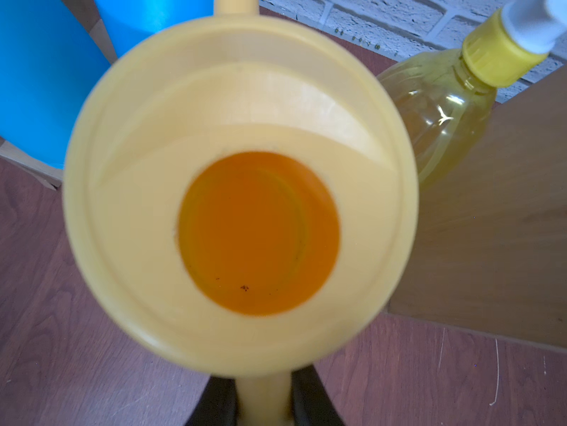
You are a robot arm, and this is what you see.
Prompt: Depth to point x=21, y=338, please. Measure in inches.
Response: About 8 inches from the camera.

Prompt: Can you tell if point x=539, y=292 is closer to the camera than point x=389, y=344? Write 1 for yes and 0 for no.
Response: 1

Prompt: Estimate the true distance between point x=449, y=131 and point x=527, y=304. Measure in inches.
Response: About 3 inches.

Prompt: Depth of point x=169, y=401 from the viewer? Measure in inches.
Response: The depth is 9 inches.

Prompt: Point x=449, y=131 farther than point x=507, y=78 by? Measure in inches.
Response: 1 inch, approximately.

Prompt: Depth reading at point x=527, y=304? Measure in inches.
Response: I'd estimate 5 inches.

Prompt: Distance of point x=21, y=338 relative to point x=507, y=78? Measure in inches.
Response: I'd say 16 inches.

